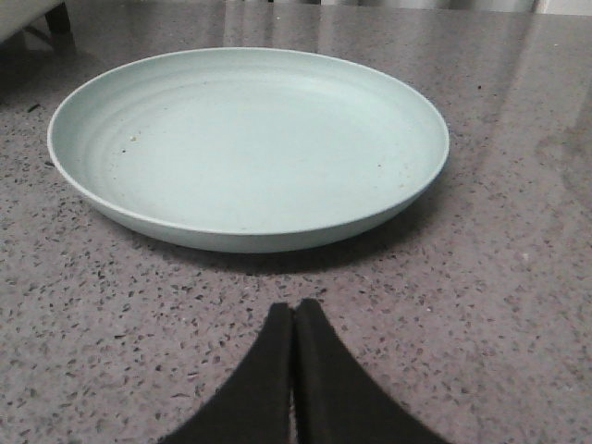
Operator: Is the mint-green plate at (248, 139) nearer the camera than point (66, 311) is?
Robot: no
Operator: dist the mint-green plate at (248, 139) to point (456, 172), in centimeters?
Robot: 12.2 centimeters
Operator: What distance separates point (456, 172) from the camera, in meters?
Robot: 0.260 meters
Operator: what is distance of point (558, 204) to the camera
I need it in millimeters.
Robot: 240 millimeters
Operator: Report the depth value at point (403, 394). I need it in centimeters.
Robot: 14.9 centimeters
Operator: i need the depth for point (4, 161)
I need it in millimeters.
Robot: 245 millimeters
